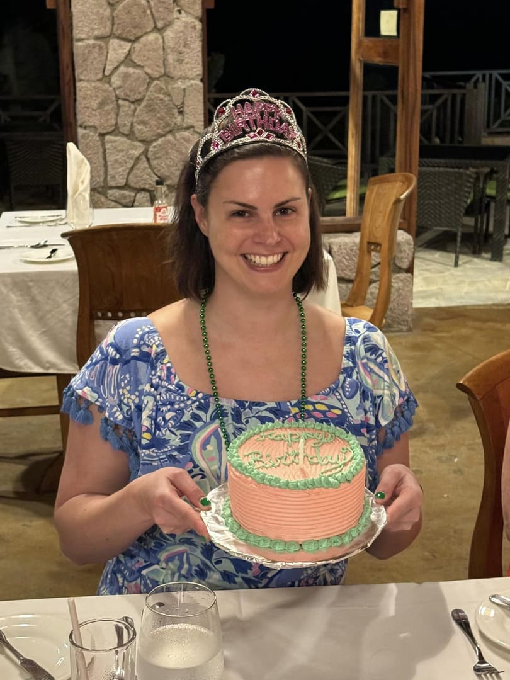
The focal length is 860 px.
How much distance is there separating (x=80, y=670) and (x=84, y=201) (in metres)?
3.32

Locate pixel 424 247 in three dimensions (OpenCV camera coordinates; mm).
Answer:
(1556, -846, 7883)

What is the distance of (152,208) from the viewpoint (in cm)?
469

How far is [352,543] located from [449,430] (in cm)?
288

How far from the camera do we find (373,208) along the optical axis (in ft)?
13.4

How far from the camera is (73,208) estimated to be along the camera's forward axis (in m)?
3.96

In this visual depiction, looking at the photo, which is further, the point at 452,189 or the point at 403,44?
the point at 452,189

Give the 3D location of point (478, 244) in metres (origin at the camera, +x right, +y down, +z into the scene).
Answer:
(1.96, -0.84, 7.53)

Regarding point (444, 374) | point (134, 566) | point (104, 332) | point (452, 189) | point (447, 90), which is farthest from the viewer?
point (447, 90)

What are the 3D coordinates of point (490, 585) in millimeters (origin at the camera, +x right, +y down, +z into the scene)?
(340, 354, 1239)

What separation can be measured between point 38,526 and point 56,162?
6385 mm

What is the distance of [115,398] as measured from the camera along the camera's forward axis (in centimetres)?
146

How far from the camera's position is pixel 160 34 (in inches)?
187

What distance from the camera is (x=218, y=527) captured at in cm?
116

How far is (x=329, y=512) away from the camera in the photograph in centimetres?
109

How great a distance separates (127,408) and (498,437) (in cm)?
70

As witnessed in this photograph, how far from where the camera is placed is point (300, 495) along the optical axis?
1.08 meters

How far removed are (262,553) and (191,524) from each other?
114 mm

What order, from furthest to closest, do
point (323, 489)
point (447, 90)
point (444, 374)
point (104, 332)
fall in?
1. point (447, 90)
2. point (444, 374)
3. point (104, 332)
4. point (323, 489)

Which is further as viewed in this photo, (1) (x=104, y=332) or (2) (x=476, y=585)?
(1) (x=104, y=332)

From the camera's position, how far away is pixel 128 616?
1153 mm

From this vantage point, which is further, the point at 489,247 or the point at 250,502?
the point at 489,247

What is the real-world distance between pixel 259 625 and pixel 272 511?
172 millimetres
